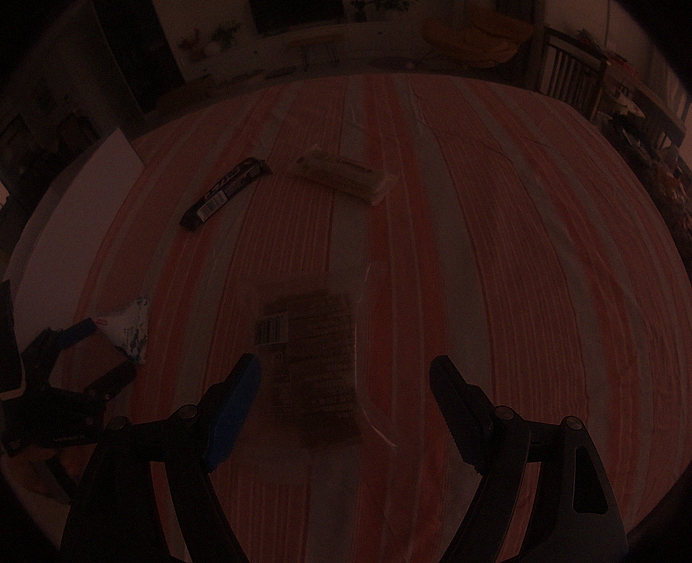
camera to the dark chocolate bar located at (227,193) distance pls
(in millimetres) The depth of the dark chocolate bar located at (227,193) is 236 millimetres.
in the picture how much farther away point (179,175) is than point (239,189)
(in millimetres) The front-to-back separation from point (239,189) back to point (179,175) is 49 millimetres.
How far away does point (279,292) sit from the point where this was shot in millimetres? The photo places point (279,292) at a depth of 187 millimetres.
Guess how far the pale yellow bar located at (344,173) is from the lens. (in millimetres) From the look of it, the pale yellow bar located at (344,173) is 217 millimetres from the camera.
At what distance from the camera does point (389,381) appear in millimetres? Relative to the camera, point (389,381) sits at a depth of 150 millimetres.
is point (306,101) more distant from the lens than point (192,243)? Yes.
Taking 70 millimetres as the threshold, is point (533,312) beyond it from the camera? Yes.
